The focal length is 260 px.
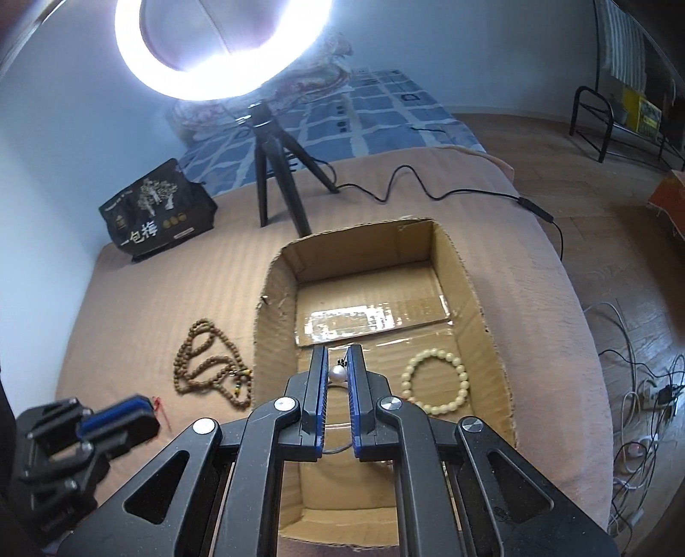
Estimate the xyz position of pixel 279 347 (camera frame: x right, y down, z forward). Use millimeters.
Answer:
(-53, 57, 234)

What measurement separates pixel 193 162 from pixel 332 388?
0.922 m

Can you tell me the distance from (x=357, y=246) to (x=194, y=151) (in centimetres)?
99.5

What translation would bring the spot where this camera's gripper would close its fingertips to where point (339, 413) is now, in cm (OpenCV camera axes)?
(0.1, 7.7, 8.4)

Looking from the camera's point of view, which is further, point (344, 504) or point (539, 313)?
point (539, 313)

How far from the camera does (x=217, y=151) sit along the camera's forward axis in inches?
29.25

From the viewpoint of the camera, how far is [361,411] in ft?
0.250

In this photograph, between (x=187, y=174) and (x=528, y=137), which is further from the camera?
(x=528, y=137)

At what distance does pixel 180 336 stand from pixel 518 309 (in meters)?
0.417

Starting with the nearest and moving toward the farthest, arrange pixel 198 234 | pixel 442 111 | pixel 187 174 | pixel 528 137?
pixel 198 234
pixel 442 111
pixel 187 174
pixel 528 137

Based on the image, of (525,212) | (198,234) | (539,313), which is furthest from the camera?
(198,234)

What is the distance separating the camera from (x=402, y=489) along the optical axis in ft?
0.158

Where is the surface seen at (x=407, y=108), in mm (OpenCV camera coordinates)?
(202, -505, 615)

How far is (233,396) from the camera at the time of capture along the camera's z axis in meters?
0.247

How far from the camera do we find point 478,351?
18.1 centimetres

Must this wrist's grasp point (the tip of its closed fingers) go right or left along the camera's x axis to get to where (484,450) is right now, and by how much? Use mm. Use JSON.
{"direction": "right", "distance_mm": 39}

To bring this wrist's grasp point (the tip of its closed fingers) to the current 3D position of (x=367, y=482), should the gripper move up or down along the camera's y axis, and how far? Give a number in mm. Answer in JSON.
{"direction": "down", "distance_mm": 126}

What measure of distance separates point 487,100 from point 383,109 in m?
1.100

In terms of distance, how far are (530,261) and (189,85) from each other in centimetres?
45.0

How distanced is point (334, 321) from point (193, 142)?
1.126 m

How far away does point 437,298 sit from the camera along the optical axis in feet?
0.819

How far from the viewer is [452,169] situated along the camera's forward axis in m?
0.379

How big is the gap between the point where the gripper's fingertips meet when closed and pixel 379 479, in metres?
0.133

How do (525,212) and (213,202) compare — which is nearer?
(525,212)

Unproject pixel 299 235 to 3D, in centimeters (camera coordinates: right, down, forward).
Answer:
(-4.8, -6.3, 33.2)

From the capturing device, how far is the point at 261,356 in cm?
20.5

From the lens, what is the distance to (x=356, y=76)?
1.015 meters
